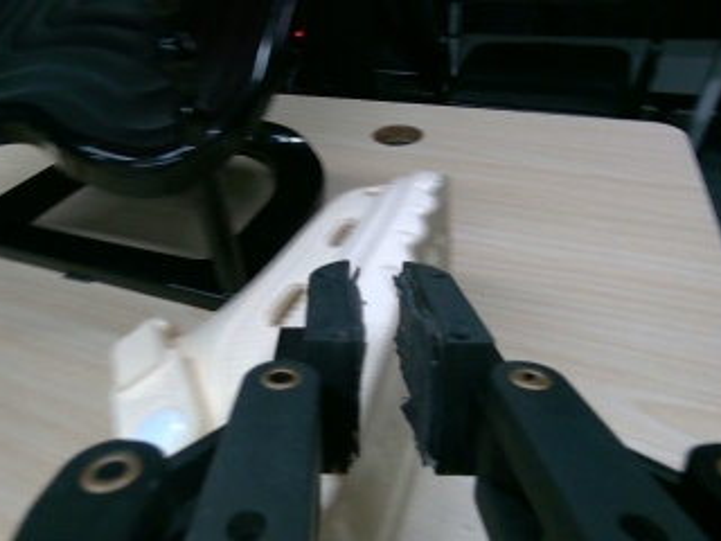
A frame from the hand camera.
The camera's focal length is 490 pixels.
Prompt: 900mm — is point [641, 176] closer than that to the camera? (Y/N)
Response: Y.

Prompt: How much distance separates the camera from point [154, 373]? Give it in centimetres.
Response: 14.7cm.

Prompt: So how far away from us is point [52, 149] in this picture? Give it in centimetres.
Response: 24.6cm.

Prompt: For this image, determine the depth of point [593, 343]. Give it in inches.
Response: 10.5in.

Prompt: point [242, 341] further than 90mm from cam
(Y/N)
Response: Y.

